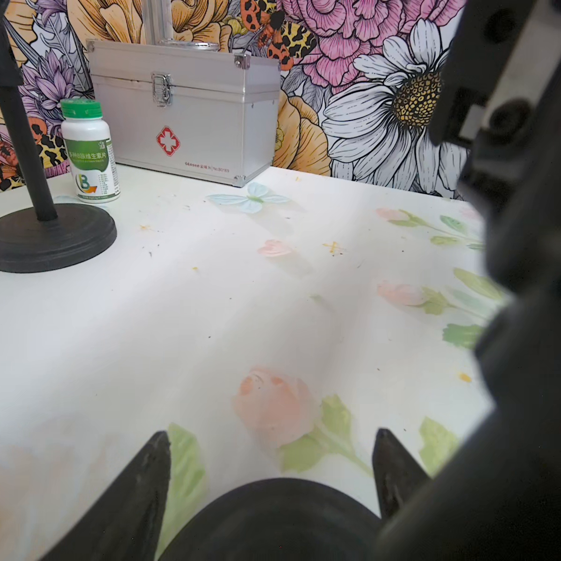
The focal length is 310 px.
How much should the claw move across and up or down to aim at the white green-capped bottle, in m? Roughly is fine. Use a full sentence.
For a straight-on approach to the white green-capped bottle, shift the end effector 0.22 meters to the left and 0.06 meters up.
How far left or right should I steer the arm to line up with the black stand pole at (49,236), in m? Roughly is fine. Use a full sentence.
The lateral move that lines the hand up with the black stand pole at (49,236) is 0.21 meters to the left.
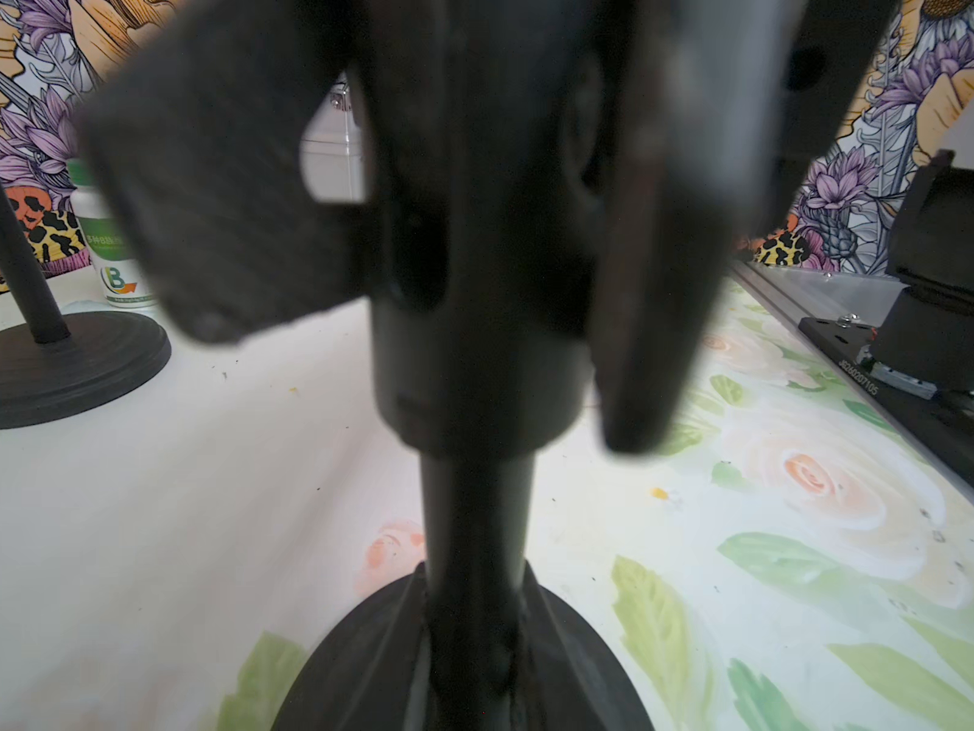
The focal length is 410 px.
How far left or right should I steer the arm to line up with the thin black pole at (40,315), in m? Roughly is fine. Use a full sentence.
The lateral move that lines the hand up with the thin black pole at (40,315) is 0.28 meters to the left.
